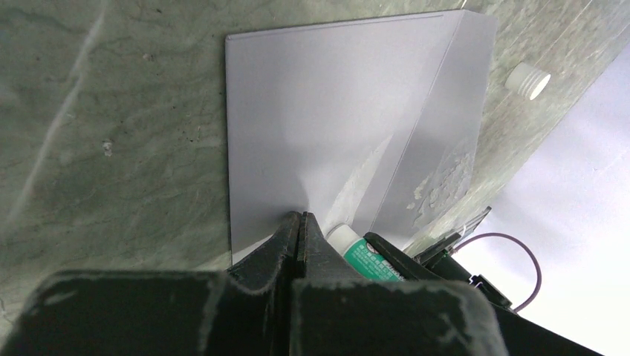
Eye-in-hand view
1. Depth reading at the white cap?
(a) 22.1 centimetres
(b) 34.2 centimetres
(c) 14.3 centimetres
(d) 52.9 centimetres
(a)
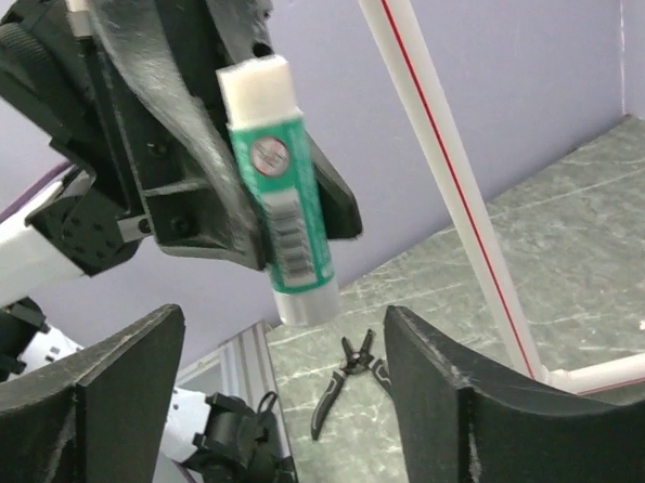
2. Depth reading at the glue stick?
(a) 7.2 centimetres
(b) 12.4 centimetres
(b)
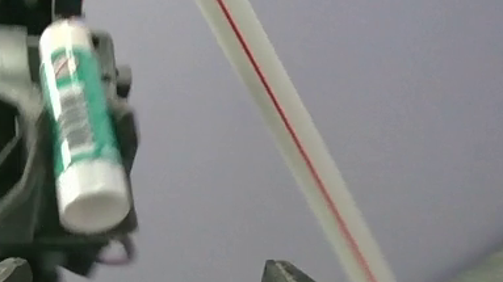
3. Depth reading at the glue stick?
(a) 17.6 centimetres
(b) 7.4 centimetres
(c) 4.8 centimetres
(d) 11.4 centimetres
(a)
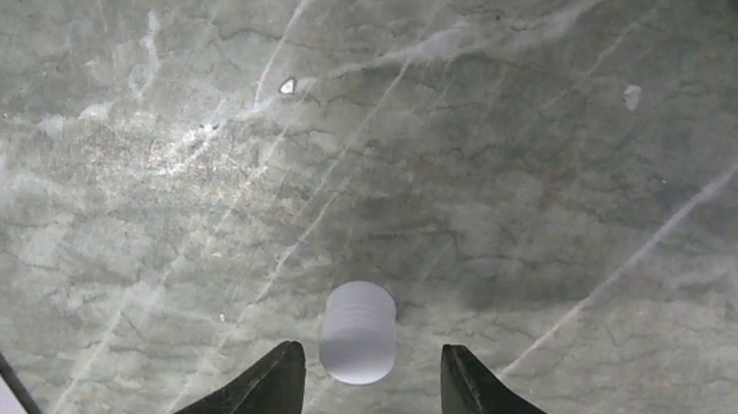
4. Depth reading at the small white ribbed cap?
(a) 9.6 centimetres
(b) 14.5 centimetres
(b)
